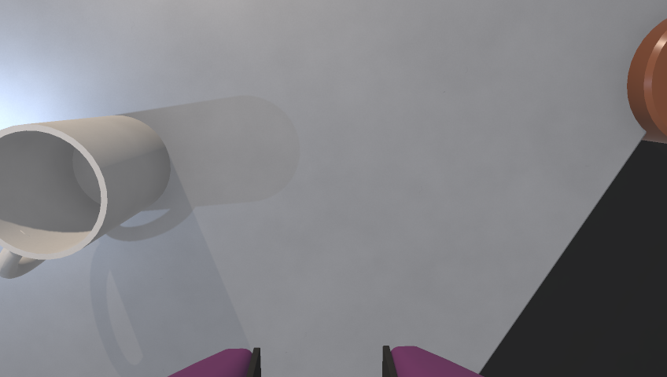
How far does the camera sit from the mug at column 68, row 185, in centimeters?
Roughly 30.6 centimeters
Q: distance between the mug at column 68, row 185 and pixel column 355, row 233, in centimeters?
Roughly 19.2 centimeters
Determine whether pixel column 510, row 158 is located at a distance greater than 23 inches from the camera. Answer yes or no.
No
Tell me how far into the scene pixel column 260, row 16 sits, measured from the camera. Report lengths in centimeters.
Roughly 30.3 centimeters
